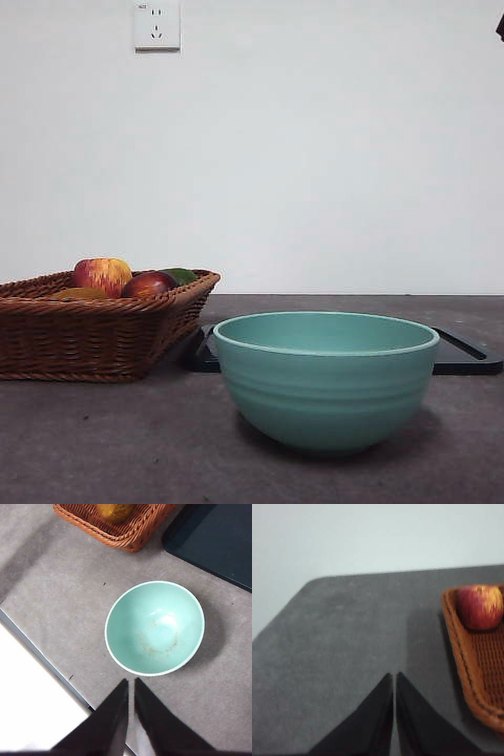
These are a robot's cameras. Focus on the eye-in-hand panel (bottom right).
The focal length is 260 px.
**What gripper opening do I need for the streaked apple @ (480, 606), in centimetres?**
6.8 centimetres.

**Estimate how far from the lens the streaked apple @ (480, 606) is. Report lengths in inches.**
15.3 inches.

